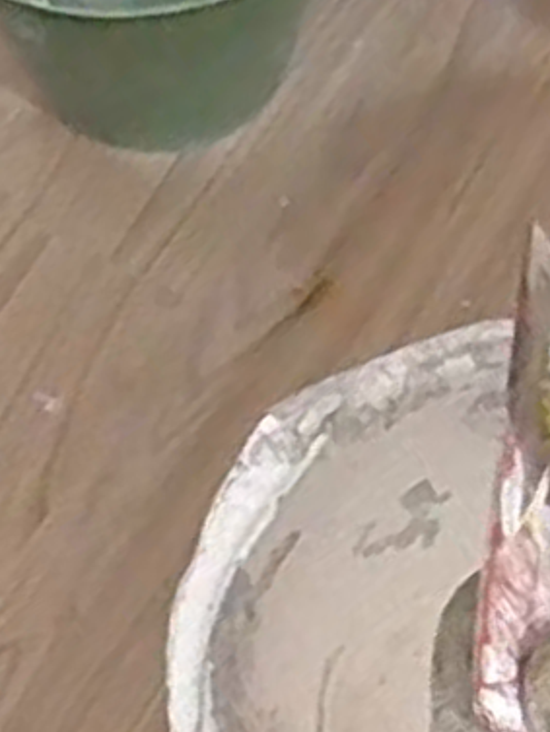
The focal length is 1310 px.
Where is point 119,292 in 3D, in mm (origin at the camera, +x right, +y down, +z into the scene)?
(-86, -40, 737)

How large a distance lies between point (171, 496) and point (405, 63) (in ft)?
1.054

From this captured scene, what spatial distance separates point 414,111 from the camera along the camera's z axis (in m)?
0.802

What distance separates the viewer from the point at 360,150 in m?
0.789

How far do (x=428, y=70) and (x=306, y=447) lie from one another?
397 millimetres

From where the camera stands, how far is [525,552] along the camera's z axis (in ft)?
0.878

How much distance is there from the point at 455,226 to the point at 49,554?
296mm

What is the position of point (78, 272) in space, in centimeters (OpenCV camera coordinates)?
(-10.9, -5.1, 74.3)

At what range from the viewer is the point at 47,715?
0.612m

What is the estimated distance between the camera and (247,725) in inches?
18.86

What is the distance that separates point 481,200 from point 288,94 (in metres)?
0.135

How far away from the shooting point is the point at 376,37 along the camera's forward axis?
2.719 feet

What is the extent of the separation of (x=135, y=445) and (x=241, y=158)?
0.196 metres

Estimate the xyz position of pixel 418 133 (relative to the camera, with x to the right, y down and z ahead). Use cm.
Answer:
(8.6, -13.8, 79.5)

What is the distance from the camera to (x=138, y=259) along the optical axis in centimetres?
74.7

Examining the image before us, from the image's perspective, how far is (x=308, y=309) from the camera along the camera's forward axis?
28.58 inches

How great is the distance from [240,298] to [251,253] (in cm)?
3.1

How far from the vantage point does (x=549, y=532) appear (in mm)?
277
